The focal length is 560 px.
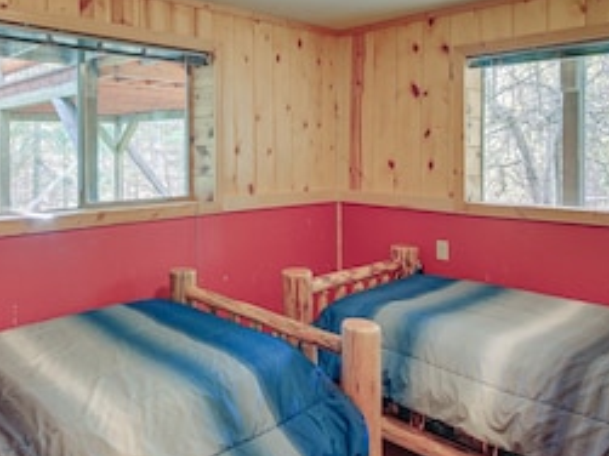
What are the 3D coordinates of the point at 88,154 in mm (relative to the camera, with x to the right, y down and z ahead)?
(-1081, -370, 2604)

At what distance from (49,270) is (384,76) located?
2370 mm

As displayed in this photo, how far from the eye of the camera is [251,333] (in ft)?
7.26

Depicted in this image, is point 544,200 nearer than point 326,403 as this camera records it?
No

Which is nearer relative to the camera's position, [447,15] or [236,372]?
[236,372]

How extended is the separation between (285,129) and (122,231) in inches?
51.2

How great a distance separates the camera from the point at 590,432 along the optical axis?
2.23 metres

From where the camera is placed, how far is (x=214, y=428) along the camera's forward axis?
1693 millimetres

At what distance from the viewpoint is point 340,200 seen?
3.94 metres

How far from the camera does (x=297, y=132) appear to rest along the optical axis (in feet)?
11.9

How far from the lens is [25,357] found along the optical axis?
187cm

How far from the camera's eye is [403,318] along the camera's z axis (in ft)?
9.00

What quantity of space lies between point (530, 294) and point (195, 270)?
5.55 feet

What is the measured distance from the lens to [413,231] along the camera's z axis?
367 cm

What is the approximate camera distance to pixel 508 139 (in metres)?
3.42

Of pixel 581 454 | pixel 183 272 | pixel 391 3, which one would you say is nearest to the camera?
pixel 581 454

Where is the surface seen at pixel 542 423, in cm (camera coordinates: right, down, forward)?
(79, 66, 232)

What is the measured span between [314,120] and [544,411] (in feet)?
6.93

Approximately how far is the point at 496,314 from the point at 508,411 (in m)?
0.56

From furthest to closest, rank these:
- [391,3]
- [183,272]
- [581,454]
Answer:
[391,3], [183,272], [581,454]

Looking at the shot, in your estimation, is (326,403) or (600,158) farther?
(600,158)

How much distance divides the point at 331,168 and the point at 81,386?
2519mm

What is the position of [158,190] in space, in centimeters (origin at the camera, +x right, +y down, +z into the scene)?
(-83, -22, 301)
